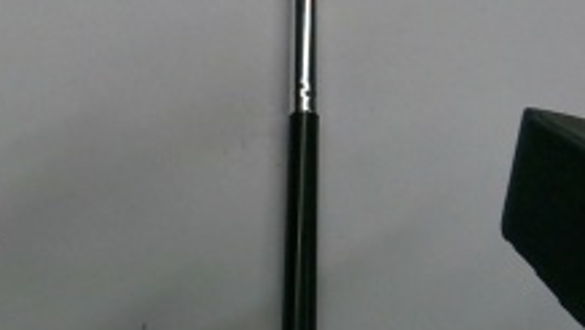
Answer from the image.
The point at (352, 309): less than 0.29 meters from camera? Yes
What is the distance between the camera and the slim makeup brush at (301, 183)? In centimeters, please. 14.8 centimeters.
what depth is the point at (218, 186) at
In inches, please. Depth: 5.8 inches.
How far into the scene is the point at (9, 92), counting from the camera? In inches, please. 5.7 inches or so.
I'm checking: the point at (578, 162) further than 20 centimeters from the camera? No
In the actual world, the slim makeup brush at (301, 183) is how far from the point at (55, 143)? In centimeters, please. It's about 6.4 centimeters.
